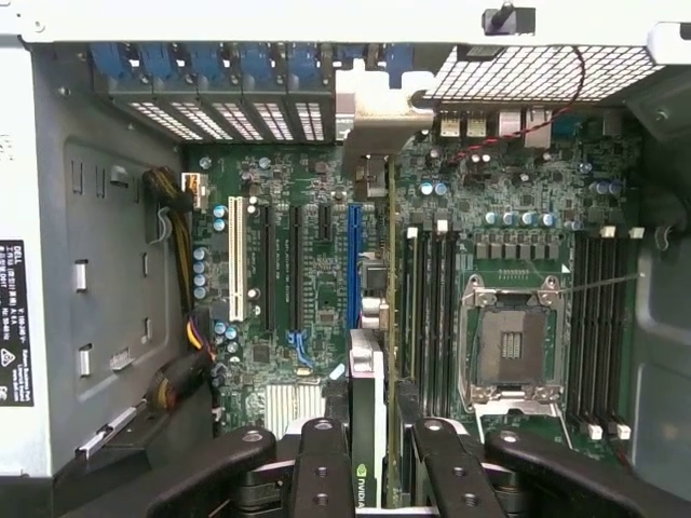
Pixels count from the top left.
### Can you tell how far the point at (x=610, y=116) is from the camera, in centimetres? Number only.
27.4

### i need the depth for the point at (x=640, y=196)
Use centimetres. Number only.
30.3

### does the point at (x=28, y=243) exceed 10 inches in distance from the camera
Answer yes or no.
No.

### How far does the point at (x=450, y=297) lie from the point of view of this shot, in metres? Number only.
0.306

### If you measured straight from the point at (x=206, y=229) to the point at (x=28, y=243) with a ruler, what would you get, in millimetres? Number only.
149

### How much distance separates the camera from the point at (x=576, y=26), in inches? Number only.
5.9

